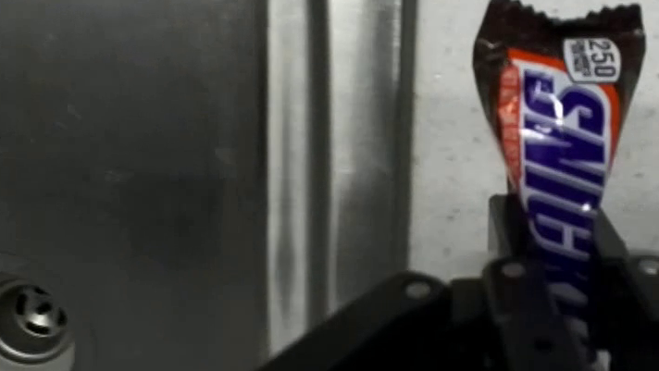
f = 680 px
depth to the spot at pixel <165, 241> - 10.2in.
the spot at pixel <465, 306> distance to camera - 4.9in.
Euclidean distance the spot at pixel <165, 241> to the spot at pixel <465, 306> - 6.3in.
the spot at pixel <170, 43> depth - 9.5in.
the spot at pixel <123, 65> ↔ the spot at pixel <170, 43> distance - 0.7in.
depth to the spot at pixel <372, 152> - 9.4in.
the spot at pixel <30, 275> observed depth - 10.5in.
